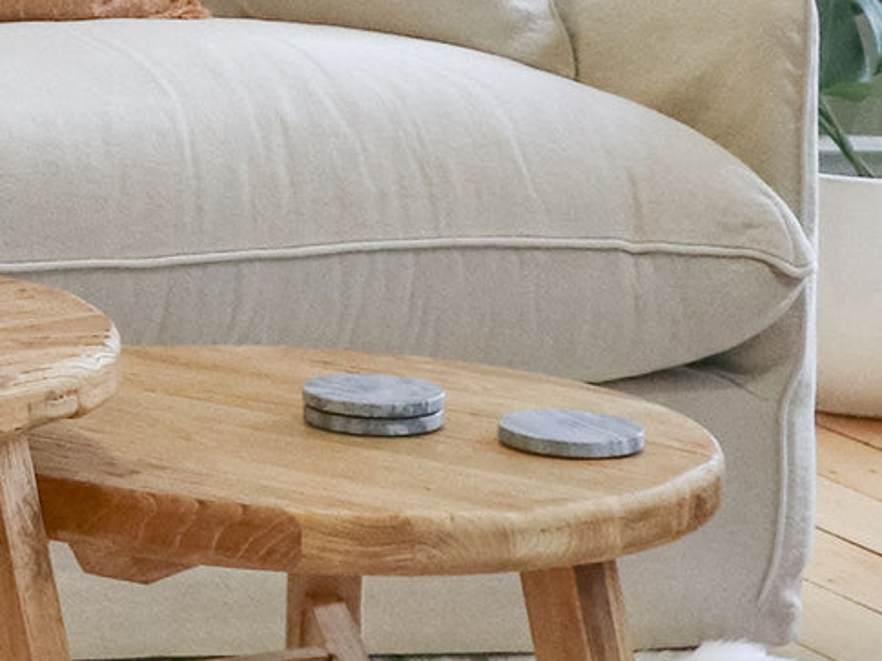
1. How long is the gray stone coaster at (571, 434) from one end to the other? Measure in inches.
around 3.9 inches
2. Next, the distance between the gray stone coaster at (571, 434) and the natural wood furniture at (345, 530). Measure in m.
It comes to 0.236 meters.
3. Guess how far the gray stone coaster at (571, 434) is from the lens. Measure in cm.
The depth is 234.6 centimeters.
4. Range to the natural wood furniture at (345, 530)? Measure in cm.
Close to 219.7 centimeters.
